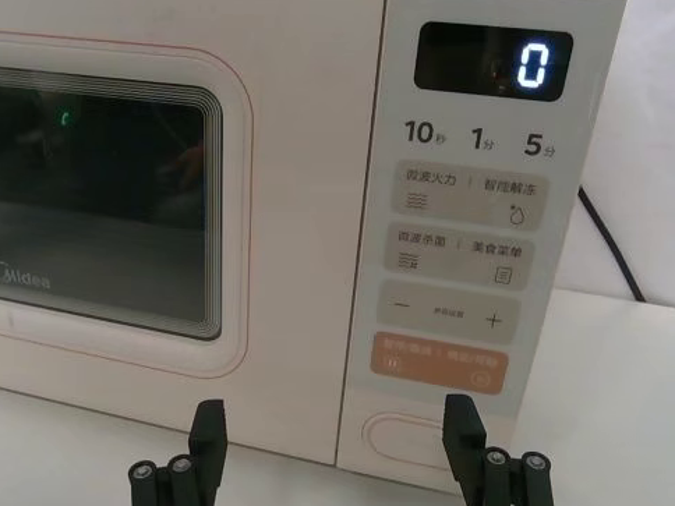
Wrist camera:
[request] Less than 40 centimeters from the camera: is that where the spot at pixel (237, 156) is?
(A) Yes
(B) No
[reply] A
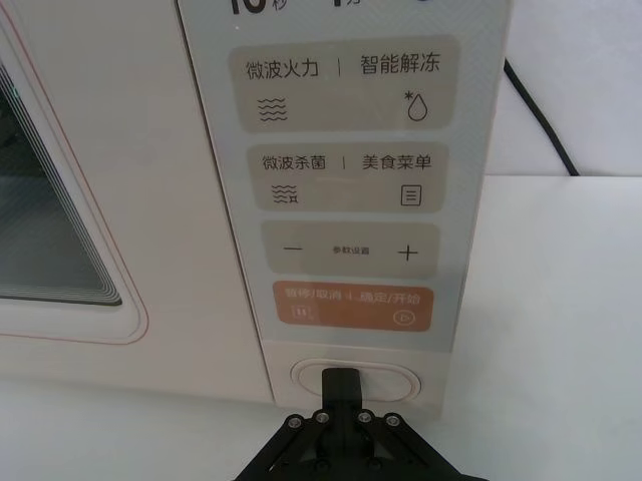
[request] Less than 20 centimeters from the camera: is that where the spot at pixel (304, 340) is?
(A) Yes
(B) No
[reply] A
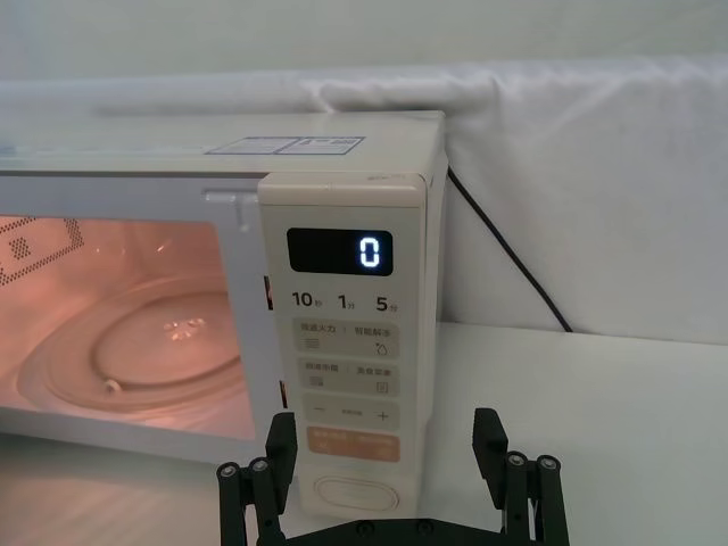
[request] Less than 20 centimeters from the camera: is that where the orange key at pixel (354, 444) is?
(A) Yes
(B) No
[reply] B
